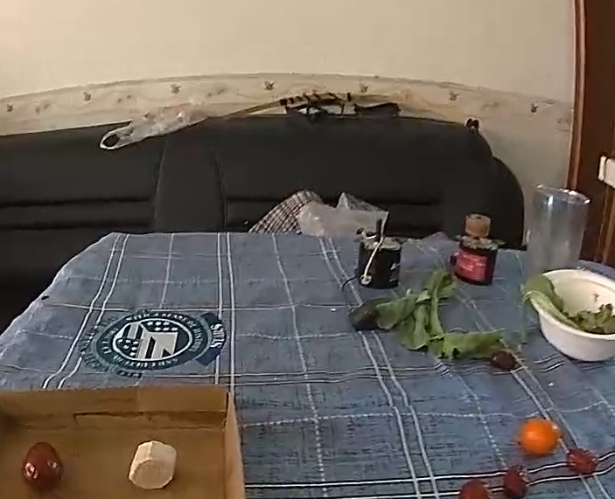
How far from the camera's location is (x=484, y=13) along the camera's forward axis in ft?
5.23

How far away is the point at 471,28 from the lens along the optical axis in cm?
161.3

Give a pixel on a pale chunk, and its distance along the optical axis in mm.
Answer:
[153, 465], 333 mm

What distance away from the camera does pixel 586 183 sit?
4.722 ft

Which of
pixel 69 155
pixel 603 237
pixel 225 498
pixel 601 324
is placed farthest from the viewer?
pixel 69 155

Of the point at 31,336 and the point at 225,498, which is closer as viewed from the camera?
the point at 225,498

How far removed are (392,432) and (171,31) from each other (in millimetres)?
1516

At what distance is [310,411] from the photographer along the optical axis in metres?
0.44

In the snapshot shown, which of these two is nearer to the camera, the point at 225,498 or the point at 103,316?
the point at 225,498

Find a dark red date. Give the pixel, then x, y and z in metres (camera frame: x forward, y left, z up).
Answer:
(41, 465), at (0.314, 0.179, -0.146)

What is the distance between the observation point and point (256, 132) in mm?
1518

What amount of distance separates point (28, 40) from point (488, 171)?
1498 mm

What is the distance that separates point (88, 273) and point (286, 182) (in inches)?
33.98

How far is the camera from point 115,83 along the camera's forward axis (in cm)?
162.7

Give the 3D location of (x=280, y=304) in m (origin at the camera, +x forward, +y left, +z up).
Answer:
(0.638, 0.032, -0.065)

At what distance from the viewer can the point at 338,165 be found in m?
1.50

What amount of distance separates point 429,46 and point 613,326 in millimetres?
1293

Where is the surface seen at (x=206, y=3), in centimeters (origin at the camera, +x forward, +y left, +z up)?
(156.6, 26.8, 79.0)

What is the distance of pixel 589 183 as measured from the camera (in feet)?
4.66
